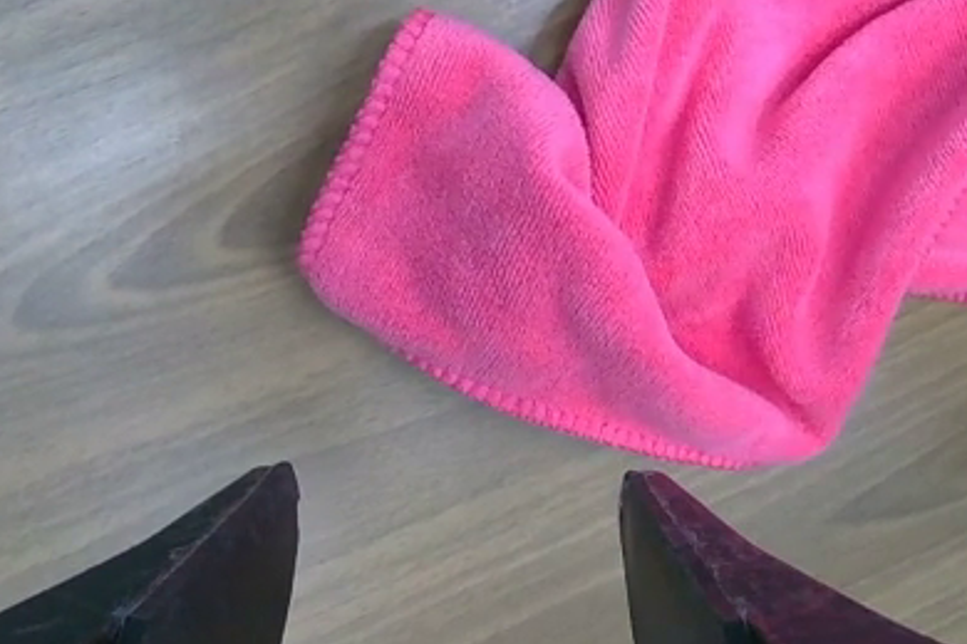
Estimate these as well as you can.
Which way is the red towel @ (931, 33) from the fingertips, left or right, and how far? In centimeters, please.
11.2 cm to the right
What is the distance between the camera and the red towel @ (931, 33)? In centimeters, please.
roughly 23.4 cm
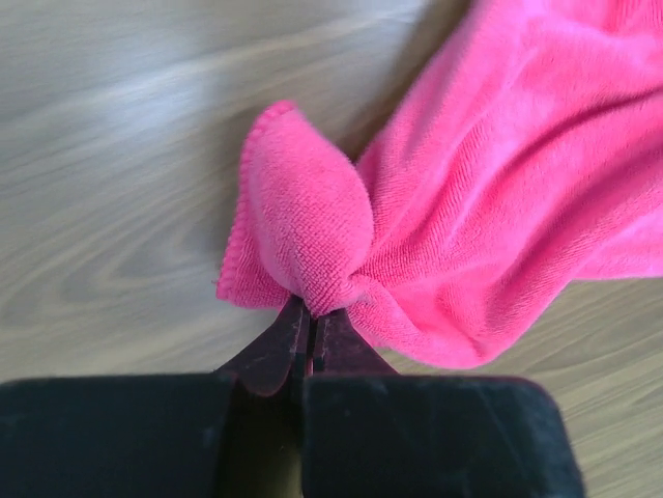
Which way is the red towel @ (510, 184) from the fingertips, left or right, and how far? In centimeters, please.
7.7 cm to the right
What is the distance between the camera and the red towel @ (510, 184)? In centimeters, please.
roughly 16.4 cm
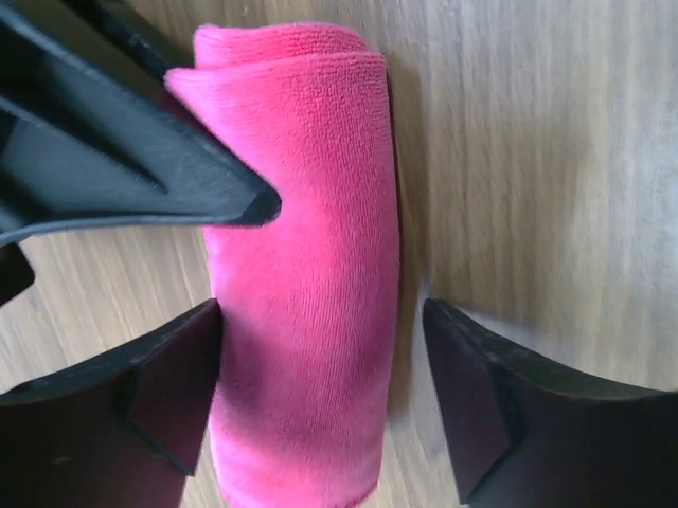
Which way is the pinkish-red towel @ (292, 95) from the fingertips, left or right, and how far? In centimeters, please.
0.7 cm to the left
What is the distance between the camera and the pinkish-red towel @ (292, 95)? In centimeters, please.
roughly 11.1 cm
